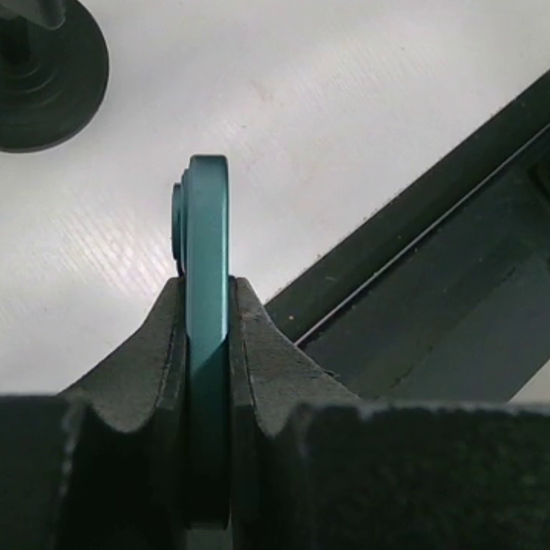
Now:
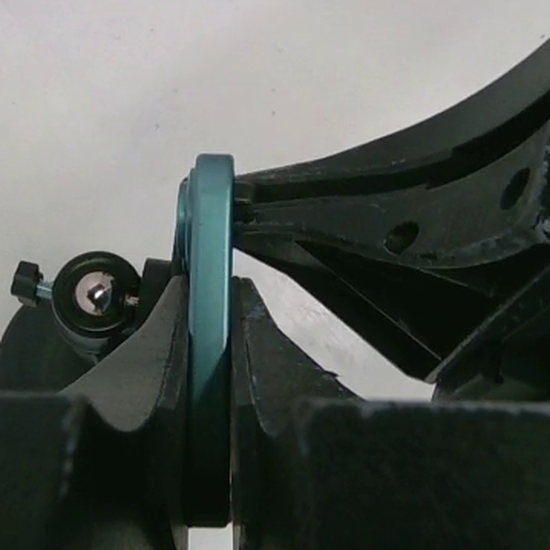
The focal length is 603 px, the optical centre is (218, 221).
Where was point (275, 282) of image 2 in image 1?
[186, 19]
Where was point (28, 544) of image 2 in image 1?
on the gripper
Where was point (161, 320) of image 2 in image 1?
on the gripper
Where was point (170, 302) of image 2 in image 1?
on the gripper
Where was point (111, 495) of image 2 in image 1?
on the gripper
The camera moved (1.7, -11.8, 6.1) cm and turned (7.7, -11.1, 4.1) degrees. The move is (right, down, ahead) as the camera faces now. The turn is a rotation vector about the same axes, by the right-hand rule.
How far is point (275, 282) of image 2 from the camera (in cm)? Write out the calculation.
Match in image 1: (186, 19)
Lens distortion: small
Without the rotation = (186, 19) rotated by (-7.7, 11.1, -4.1) degrees = (291, 103)
Disparity in y = 103 - 282 = -179 px
Pixels from centre = 103 - 221 = -118 px
Depth = (focal length * move down - pixels from centre * move ahead) / disparity = (603 * (-11.8) - (-118) * 6.1) / (-179) = (-7115.4 - (-719.8)) / (-179) = -6395.6 / (-179) = 35.7 cm
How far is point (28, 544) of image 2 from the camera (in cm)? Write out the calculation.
Match in image 1: it moves with the camera, so can't triangulate
Depth by eye ≈ 3.1 cm
